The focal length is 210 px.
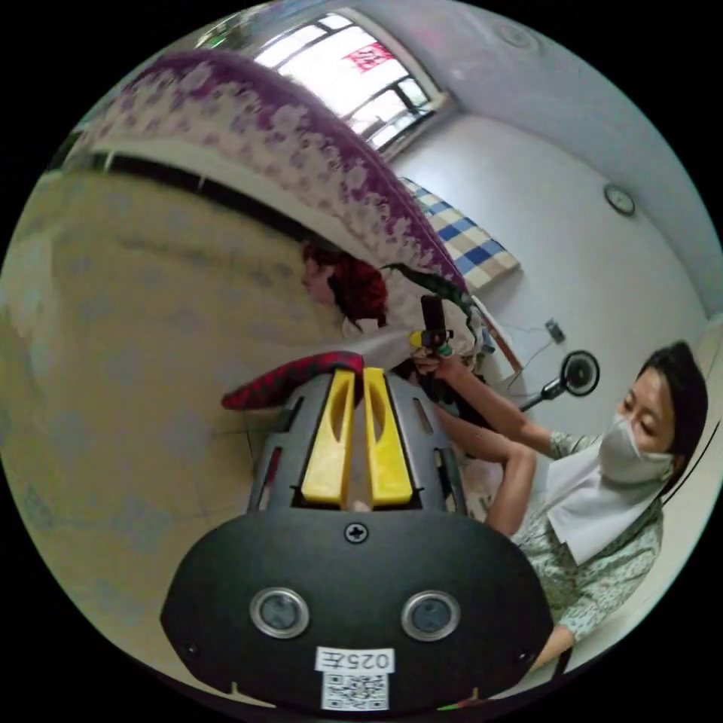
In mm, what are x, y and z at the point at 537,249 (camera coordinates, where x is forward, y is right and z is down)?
(1341, 1534, -1054)

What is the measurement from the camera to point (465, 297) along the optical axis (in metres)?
1.206

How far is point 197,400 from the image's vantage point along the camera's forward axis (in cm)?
30.2

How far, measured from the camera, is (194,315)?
376 mm

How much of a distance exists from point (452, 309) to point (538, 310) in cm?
105.6

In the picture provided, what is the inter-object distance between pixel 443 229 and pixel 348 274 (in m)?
1.493

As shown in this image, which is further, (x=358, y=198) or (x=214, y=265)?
(x=358, y=198)

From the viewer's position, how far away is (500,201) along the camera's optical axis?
1.511m

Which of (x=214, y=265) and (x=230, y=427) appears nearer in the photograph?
(x=230, y=427)

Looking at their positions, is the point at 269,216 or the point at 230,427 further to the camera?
the point at 269,216

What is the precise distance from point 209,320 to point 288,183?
0.516 meters

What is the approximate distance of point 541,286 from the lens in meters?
1.337

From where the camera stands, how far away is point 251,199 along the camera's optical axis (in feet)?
1.767

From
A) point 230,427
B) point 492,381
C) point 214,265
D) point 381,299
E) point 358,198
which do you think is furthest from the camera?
point 492,381

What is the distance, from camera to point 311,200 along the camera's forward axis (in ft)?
1.959

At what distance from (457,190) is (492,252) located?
103.4 cm

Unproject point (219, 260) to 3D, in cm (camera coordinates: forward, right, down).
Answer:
(50.2, -44.1, -32.1)

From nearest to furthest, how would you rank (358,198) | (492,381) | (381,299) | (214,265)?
1. (214,265)
2. (358,198)
3. (381,299)
4. (492,381)

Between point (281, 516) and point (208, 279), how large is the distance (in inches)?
24.78

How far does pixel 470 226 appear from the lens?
161.7cm

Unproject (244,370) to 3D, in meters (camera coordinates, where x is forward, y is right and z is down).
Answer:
(0.403, -0.255, 0.007)

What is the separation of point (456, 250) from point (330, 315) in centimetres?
150.9

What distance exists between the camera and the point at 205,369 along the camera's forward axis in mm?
340
